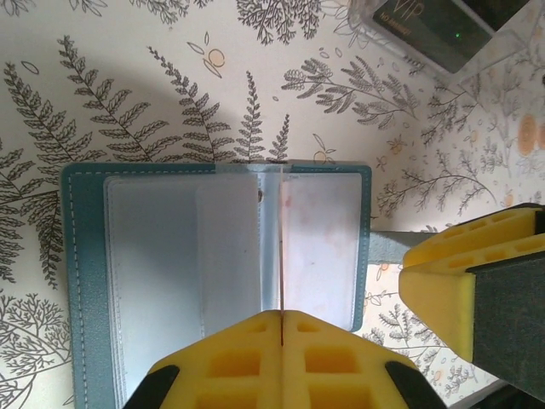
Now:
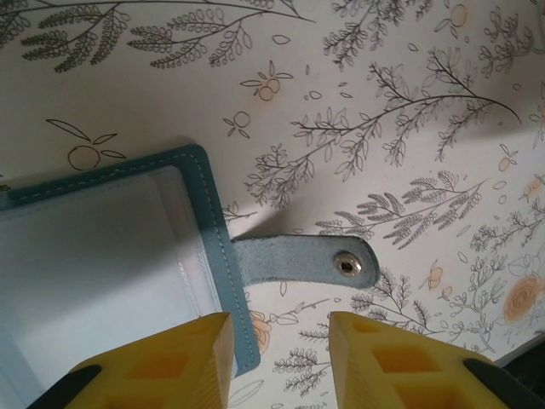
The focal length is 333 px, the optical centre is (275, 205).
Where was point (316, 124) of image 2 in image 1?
[411, 174]
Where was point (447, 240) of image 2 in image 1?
hidden
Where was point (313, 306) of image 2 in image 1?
[390, 295]
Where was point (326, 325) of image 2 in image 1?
[393, 313]
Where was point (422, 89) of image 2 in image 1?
[456, 170]
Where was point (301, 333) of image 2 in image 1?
[380, 315]
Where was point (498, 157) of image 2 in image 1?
hidden
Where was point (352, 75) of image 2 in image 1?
[429, 152]
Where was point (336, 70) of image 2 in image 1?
[424, 147]
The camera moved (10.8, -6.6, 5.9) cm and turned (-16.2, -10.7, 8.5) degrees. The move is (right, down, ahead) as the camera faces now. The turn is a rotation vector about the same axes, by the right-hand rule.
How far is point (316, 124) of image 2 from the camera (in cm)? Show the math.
Same point in image 1: (411, 174)
Lens distortion: small
With the camera's turn undone = (411, 174) rotated by (16.2, 10.7, -8.5) degrees = (491, 35)
Parallax in x = 491 − 316 = 175 px
Pixels from centre = 491 − 275 = 216 px
Depth = (focal length × move right − pixels from centre × move ahead) ÷ parallax = (333 × 10.8 − 216 × 5.9) ÷ 175 = (3596.4 − 1274.4) ÷ 175 = 2322 ÷ 175 = 13.3 cm
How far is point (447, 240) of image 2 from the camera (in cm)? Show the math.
Same point in image 1: hidden, so can't triangulate
Depth by eye ≈ 18.8 cm
